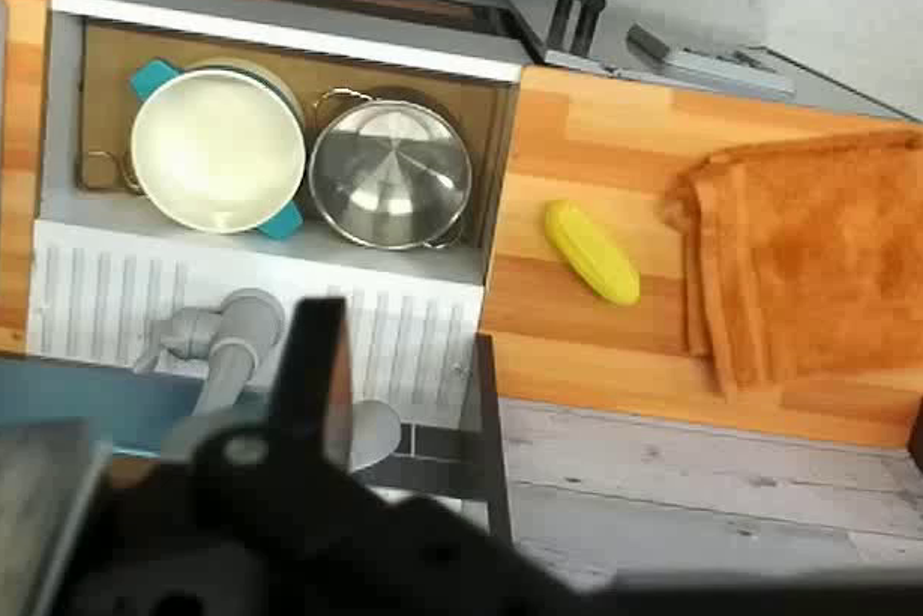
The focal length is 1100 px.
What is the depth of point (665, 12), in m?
1.328
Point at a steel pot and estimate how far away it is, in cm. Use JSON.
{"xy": [390, 175], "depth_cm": 83.4}
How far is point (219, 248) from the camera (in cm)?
79.2
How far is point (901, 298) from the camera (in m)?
0.785
